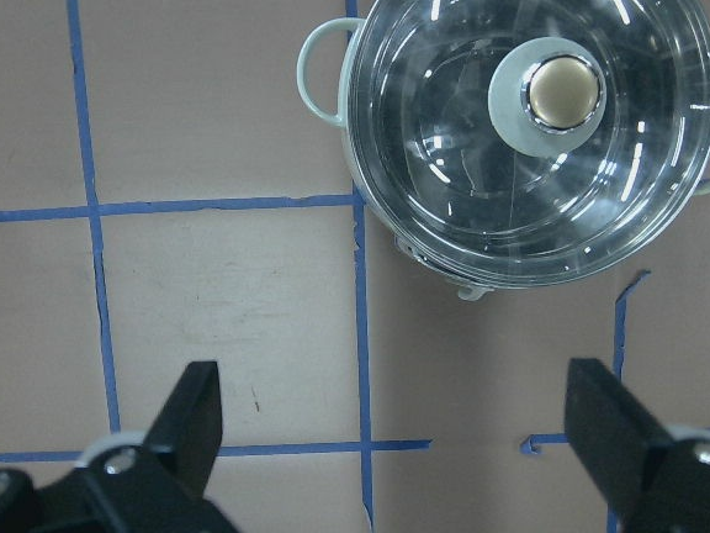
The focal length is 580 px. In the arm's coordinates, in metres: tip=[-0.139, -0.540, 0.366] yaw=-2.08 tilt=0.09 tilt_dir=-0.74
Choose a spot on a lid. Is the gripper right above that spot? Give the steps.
Lid: pixel (533, 91)
Going straight down, the gripper lands at: (364, 229)
Error right in the image ≈ 0.088 m
Error up in the image ≈ 0.096 m
Image right, in the arm's axes = (cos(yaw), sin(yaw)) = (cos(-2.08), sin(-2.08)) = (-0.487, -0.873)
Image up, in the arm's axes = (-sin(yaw), cos(yaw)) = (0.873, -0.487)
Move = error right × image right + error up × image up = 0.088 × (-0.487, -0.873) + 0.096 × (0.873, -0.487) = (0.041, -0.124) m
Goal = tip + move = (-0.139, -0.540) + (0.041, -0.124) = (-0.098, -0.664) m
Length of the move = √(0.041² + (-0.124)²) = 0.131 m
Lined up (within 0.02 m)? 0.131 ≥ 0.02, so no
